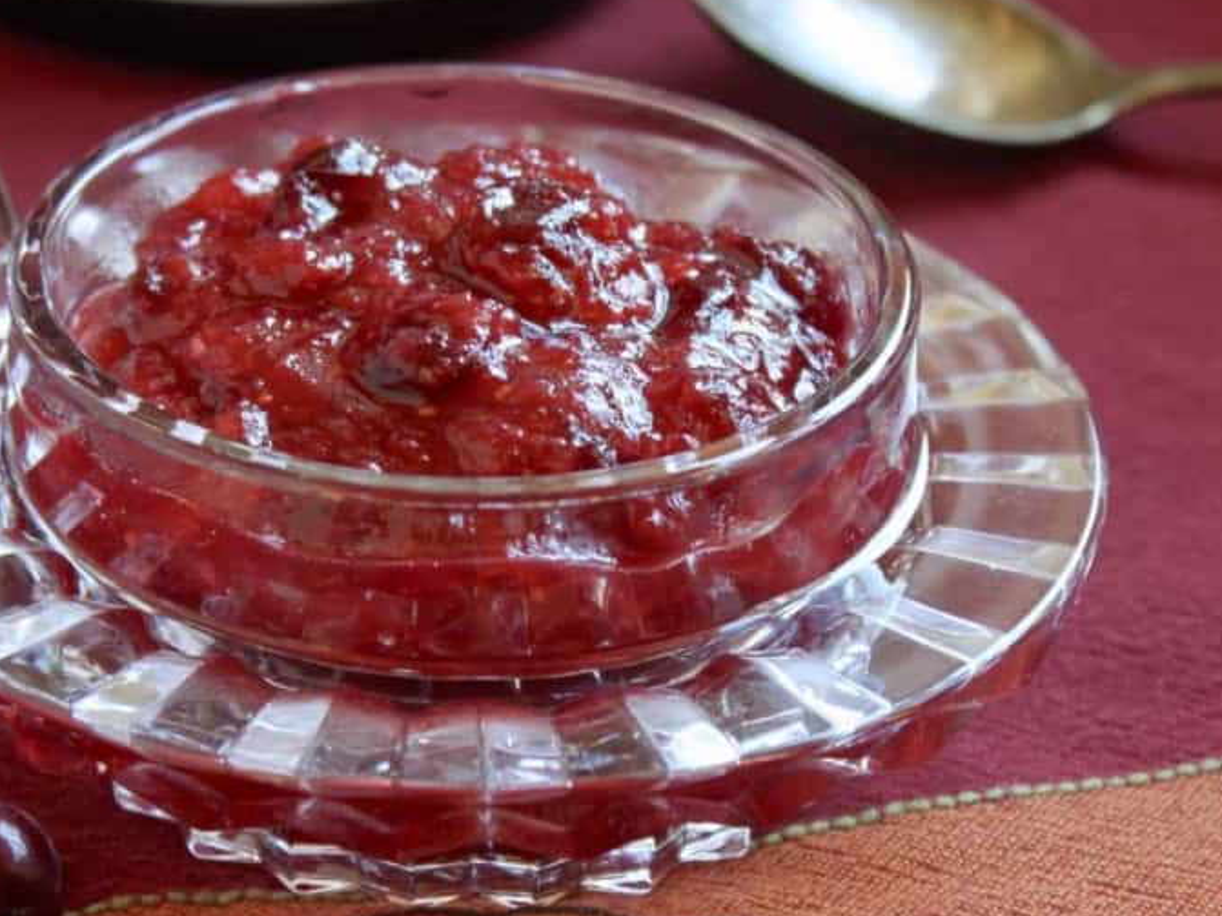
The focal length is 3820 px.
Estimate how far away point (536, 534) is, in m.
0.378
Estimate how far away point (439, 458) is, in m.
0.390
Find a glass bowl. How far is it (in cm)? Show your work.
Position in the image: (468, 529)
Endpoints: (13, 410), (907, 417)
Apparent size = sqrt((907 - 13)**2 + (417 - 410)**2) = 894 px
Physical size ~ 9.2 cm
Depth = focal length * physical size / apparent size = 3820 * 9.2 / 894 = 39.3 cm
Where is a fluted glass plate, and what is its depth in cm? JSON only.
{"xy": [481, 740], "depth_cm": 37.3}
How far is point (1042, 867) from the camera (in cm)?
39.0
